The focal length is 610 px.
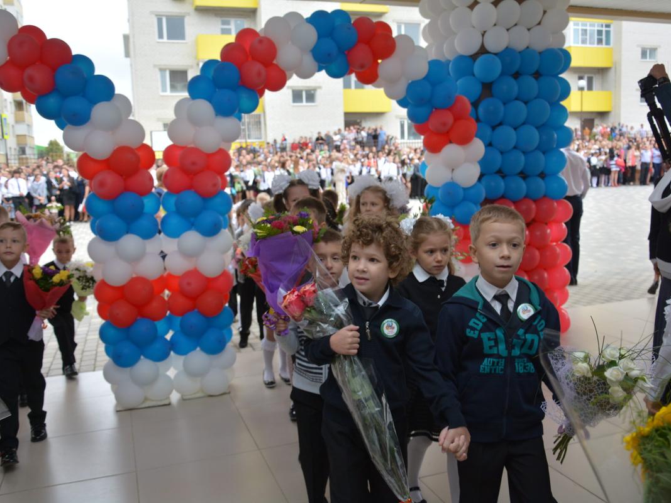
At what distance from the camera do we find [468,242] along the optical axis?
233 inches

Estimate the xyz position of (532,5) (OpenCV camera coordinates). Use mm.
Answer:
(1856, -2321, 5741)

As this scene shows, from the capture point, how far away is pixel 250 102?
192 inches

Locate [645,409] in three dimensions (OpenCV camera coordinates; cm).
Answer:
(74, 38, 146)

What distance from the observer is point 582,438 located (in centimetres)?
152

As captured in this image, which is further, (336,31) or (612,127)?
(612,127)

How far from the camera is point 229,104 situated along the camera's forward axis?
15.3 feet

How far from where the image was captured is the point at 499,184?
5.91 m

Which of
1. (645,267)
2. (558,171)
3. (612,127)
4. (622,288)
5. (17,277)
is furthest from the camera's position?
(612,127)

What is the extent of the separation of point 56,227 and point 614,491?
509cm

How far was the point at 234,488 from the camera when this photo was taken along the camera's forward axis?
141 inches

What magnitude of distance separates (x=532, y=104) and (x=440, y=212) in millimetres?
1368

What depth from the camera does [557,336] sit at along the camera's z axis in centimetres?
197

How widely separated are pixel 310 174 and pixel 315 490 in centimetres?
317

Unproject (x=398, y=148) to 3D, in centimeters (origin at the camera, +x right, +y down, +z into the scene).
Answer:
(299, -489, 2906)

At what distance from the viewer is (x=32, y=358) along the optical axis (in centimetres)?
419

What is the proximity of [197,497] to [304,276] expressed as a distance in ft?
4.95

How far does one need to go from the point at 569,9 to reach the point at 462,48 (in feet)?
10.8

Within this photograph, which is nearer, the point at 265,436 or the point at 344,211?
the point at 265,436

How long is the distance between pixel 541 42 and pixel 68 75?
13.8ft

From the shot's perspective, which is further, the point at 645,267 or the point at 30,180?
the point at 30,180

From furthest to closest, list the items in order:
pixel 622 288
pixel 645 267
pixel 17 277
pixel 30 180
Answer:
pixel 30 180 → pixel 645 267 → pixel 622 288 → pixel 17 277

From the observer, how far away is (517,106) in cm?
579
